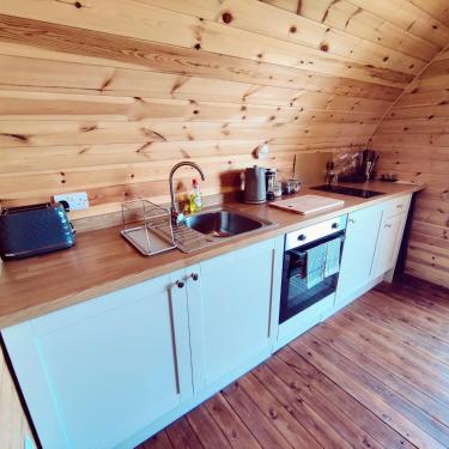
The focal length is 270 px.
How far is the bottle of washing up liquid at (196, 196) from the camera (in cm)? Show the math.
Edge pixels: (193, 178), (195, 212)
Real size ≈ 22.5 cm
Size in pixels = √((195 − 193)² + (212 − 178)²) = 34 px
Depth = focal length × real size / size in pixels = 270 × 22.5 / 34 = 178.7 cm
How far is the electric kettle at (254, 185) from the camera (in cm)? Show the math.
Edge pixels: (255, 165), (254, 204)
Real size ≈ 27.5 cm
Size in pixels = √((255 − 254)² + (204 − 165)²) = 39 px
Depth = focal length × real size / size in pixels = 270 × 27.5 / 39 = 190.4 cm
